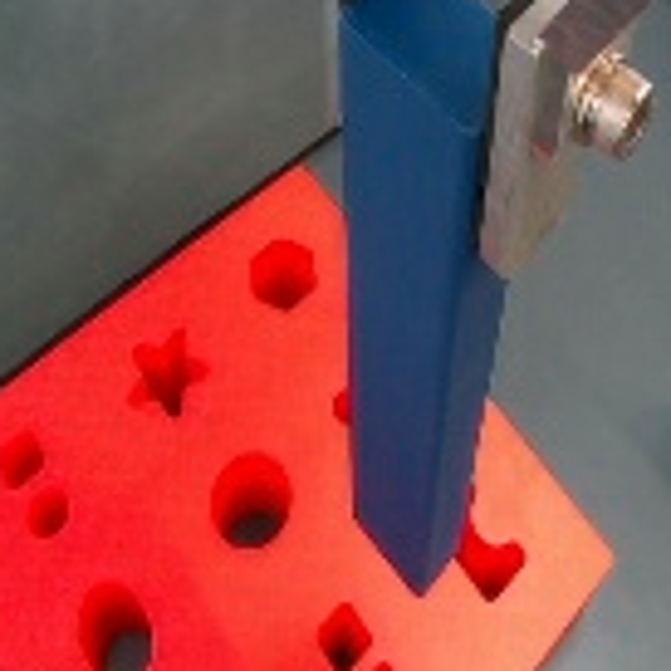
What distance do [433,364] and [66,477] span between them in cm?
23.7

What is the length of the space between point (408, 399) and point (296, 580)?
169 millimetres

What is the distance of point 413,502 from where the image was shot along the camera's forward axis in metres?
0.209

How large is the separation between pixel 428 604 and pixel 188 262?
178 millimetres

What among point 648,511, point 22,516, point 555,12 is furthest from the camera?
point 648,511

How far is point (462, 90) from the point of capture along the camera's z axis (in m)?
0.127

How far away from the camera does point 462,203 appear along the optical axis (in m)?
0.133

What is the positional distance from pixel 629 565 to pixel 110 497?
10.08 inches

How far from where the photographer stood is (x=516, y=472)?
0.354 metres

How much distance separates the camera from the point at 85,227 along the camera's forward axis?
1.418ft

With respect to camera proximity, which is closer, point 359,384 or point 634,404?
point 359,384

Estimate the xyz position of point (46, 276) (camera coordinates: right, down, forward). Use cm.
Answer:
(-15.5, -2.4, 42.5)

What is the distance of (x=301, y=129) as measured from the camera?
491mm

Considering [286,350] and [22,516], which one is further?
[286,350]

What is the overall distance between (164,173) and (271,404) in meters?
0.144

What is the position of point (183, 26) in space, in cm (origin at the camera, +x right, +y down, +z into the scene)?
(-8.7, -13.4, 44.6)

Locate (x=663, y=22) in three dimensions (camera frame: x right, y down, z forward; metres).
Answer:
(0.254, -0.182, 0.569)

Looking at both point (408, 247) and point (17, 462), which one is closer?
point (408, 247)

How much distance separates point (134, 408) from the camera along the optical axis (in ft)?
1.198

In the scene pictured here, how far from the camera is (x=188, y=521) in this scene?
13.52 inches

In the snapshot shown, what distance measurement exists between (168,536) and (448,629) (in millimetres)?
124

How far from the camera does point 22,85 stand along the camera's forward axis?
409 mm

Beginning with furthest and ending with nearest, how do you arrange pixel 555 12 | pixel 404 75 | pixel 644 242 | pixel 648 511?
pixel 644 242, pixel 648 511, pixel 404 75, pixel 555 12
